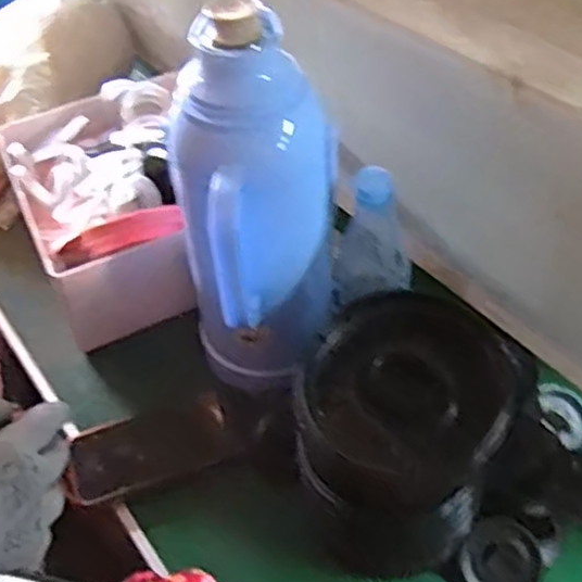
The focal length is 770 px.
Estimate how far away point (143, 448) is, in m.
0.698
